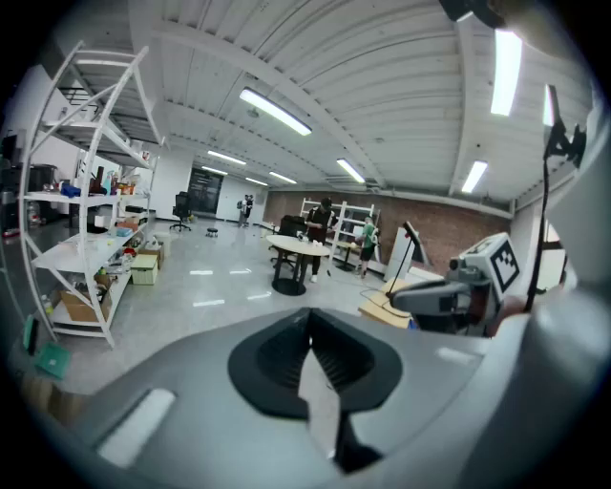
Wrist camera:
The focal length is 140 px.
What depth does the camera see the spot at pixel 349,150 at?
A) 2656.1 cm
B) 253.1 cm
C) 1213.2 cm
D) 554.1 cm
B) 253.1 cm
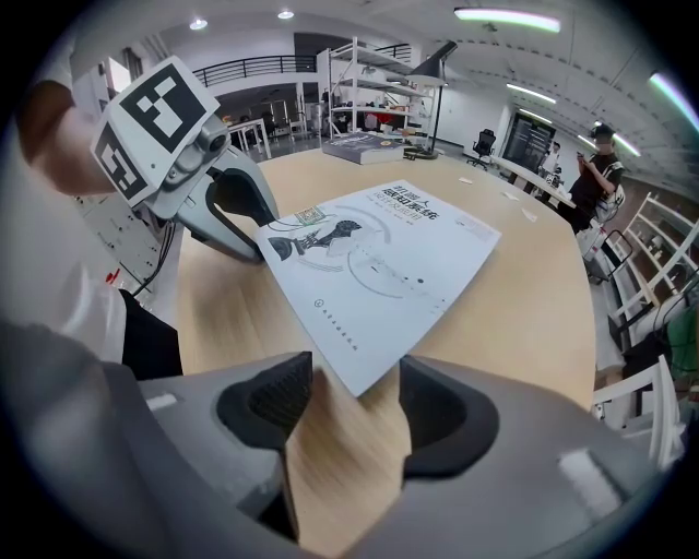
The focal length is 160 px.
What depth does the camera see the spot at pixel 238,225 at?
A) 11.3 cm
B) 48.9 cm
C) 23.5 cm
C) 23.5 cm
